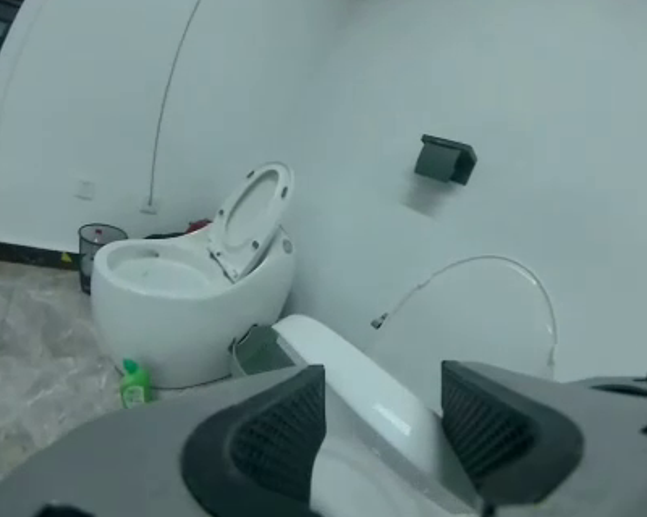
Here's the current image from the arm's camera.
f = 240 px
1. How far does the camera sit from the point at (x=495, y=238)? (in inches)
24.4 in.
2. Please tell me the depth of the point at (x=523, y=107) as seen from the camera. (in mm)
546 mm.
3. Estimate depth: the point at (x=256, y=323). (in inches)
33.0 in.
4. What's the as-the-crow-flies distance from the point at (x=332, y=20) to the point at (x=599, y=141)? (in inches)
64.9 in.
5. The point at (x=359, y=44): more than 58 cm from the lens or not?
Yes.
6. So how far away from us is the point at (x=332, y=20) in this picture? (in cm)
118.6 cm.
